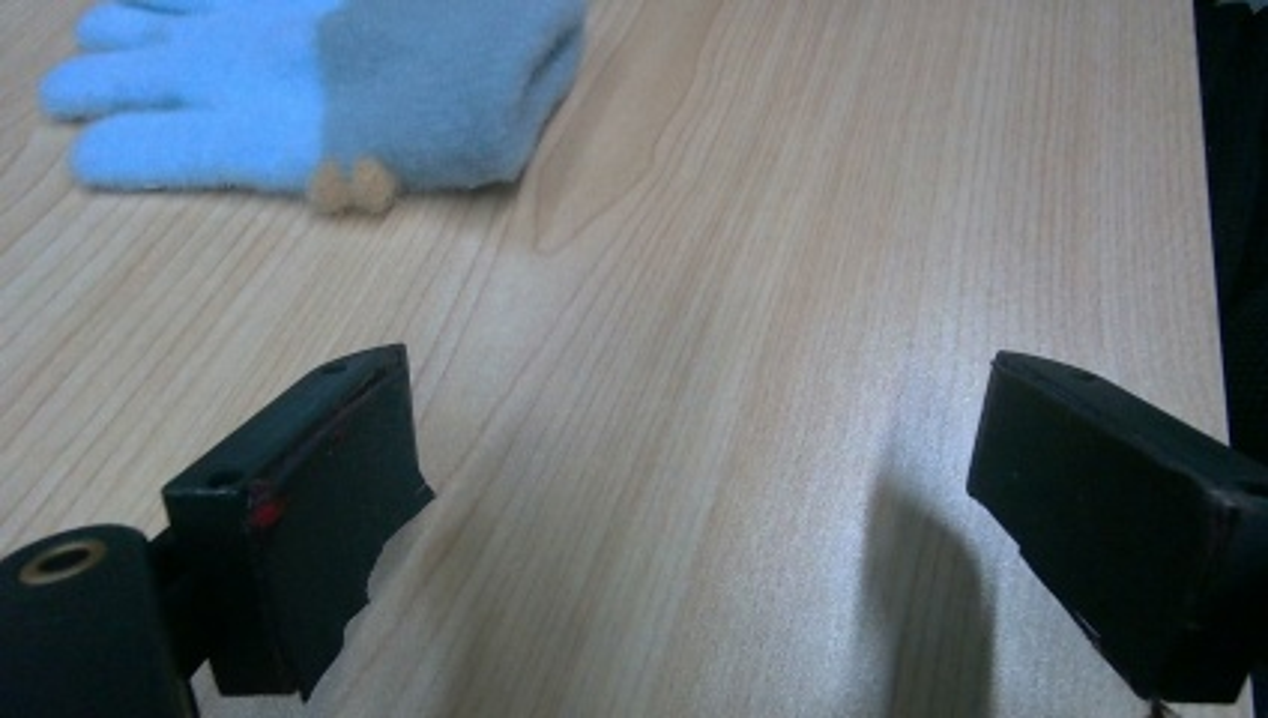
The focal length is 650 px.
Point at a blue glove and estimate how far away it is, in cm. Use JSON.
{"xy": [351, 100], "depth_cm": 14.0}
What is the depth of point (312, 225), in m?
0.138
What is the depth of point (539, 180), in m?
0.143
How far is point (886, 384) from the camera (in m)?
0.117
